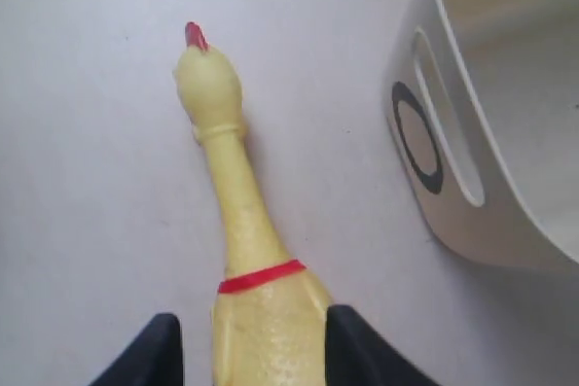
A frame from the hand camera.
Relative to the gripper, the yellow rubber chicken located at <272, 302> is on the right.
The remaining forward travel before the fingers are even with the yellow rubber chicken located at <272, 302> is 12 centimeters.
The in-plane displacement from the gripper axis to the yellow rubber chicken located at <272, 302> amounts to 1 centimeter to the right and 5 centimeters down.
